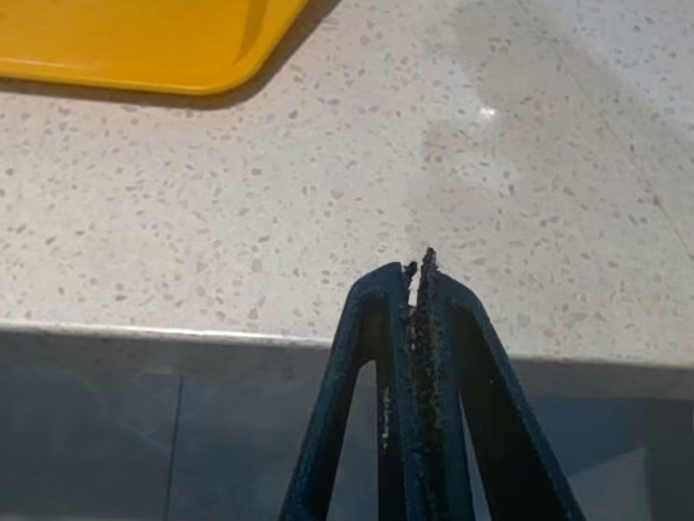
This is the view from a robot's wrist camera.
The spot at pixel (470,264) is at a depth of 304 mm.
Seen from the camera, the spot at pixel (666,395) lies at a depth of 312 mm.
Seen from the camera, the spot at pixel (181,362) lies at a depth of 290 mm.
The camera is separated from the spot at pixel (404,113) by 332 mm.
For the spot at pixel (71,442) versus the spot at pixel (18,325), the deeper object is the spot at pixel (71,442).
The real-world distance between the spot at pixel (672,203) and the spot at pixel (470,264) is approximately 87 mm.
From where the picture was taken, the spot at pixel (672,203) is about 324 mm away.
